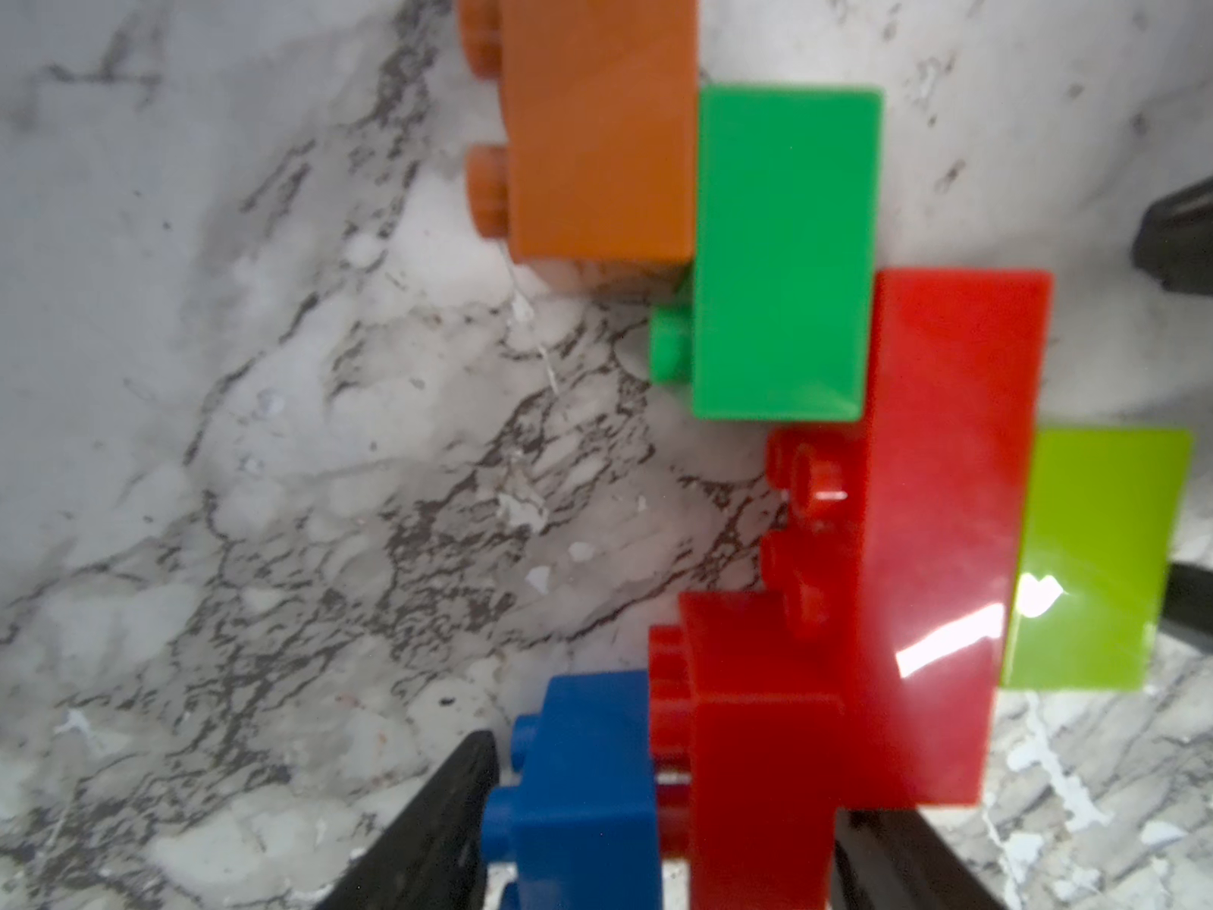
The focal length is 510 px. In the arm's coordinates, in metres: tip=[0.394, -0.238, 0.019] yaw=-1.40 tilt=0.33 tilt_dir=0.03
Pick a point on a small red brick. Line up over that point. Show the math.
Small red brick: pixel (753, 756)
Spot straight below the gripper: (653, 752)
Gap right in the picture ≈ 0.011 m
Gap up in the picture ≈ 0.020 m
Picture right, in the arm's axes = (cos(yaw), sin(yaw)) = (cos(-1.40), sin(-1.40)) = (0.170, -0.985)
Picture up, in the arm's axes = (-sin(yaw), cos(yaw)) = (0.985, 0.170)
Move = gap right · picture right + gap up · picture up = 0.011 · (0.170, -0.985) + 0.020 · (0.985, 0.170) = (0.022, -0.007) m
Goal = tip + move = (0.394, -0.238) + (0.022, -0.007) = (0.416, -0.245) m
Length of the move = √(0.022² + (-0.007)²) = 0.023 m
Lined up before the move (within 0.02 m)? 0.023 ≥ 0.02, so no
